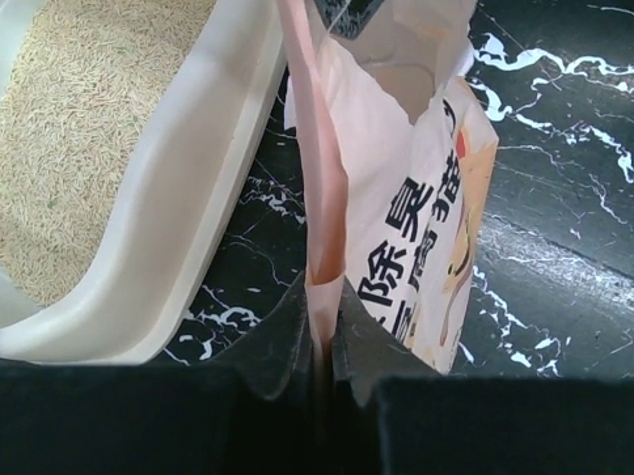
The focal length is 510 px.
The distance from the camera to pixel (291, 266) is 40.5 cm.
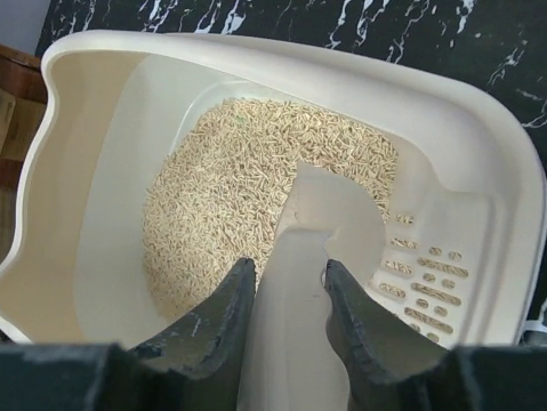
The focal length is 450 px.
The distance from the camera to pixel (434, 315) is 20.1 cm.
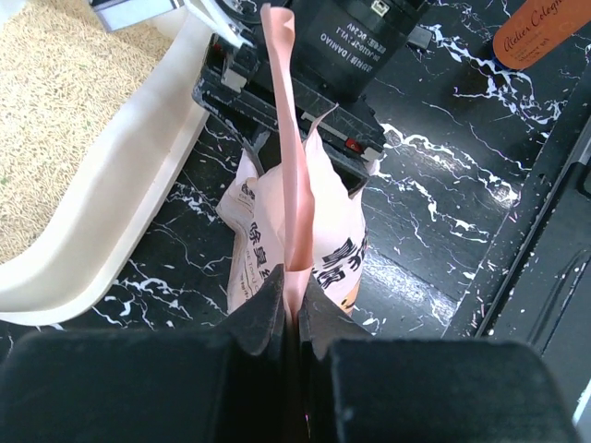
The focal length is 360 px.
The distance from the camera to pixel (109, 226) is 28.0 cm.
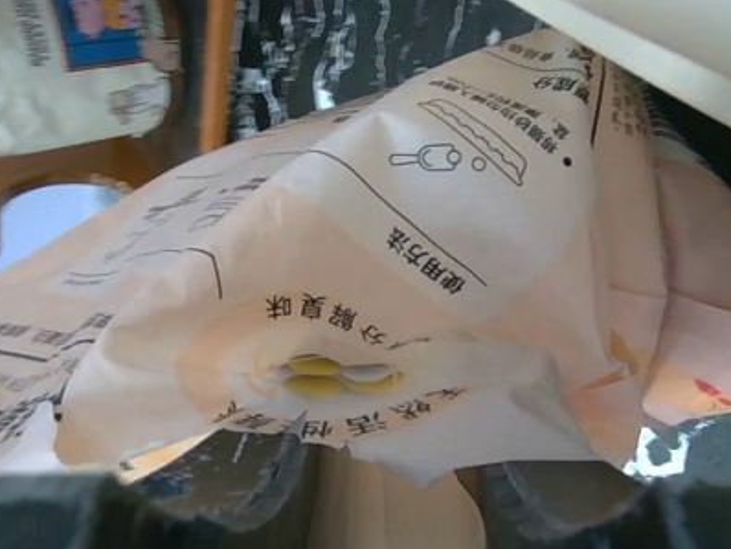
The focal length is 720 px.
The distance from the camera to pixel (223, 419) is 10.3 cm.
